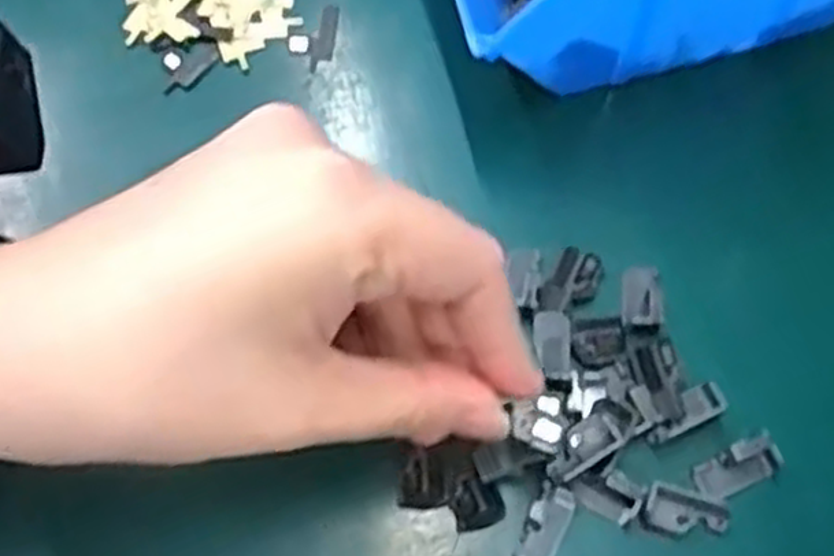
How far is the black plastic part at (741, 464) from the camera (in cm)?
26.0
